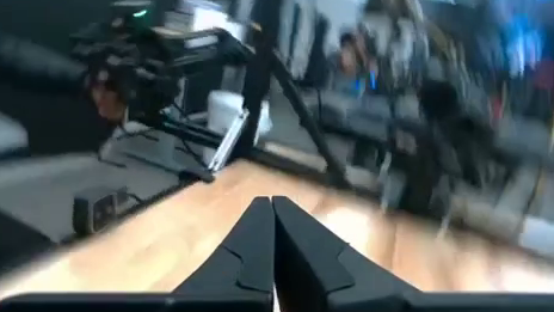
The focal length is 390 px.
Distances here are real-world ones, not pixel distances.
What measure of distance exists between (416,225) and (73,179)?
91.71 inches

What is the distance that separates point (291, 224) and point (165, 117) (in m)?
0.874

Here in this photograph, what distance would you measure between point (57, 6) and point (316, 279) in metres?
2.708

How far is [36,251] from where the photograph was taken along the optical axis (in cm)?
38.5

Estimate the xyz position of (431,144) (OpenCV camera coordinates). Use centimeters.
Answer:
(24.1, -1.9, 63.4)

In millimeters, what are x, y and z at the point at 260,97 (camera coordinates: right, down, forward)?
(-35, -122, 806)

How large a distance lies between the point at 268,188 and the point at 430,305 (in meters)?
0.689

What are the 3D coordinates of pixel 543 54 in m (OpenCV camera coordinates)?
(0.794, -0.305, 1.226)

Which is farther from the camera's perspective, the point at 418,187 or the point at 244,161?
the point at 244,161

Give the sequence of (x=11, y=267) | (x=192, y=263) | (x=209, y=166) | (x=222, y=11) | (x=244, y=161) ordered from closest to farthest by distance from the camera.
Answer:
1. (x=11, y=267)
2. (x=192, y=263)
3. (x=209, y=166)
4. (x=244, y=161)
5. (x=222, y=11)

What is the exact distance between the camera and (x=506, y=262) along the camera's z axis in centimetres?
66.9

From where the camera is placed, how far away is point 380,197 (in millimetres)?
781

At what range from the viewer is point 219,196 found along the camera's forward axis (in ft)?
2.089

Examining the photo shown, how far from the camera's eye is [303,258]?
2.84 inches

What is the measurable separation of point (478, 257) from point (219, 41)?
702 millimetres

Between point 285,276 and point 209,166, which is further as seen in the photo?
point 209,166

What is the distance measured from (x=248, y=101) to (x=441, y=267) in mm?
463

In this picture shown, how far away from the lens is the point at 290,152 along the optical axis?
2.964 ft

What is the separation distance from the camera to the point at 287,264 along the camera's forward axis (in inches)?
3.33

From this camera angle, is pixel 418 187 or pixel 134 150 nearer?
pixel 418 187

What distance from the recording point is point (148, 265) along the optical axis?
1.371ft

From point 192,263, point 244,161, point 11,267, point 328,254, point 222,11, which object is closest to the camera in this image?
point 328,254

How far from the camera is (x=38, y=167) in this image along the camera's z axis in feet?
7.992
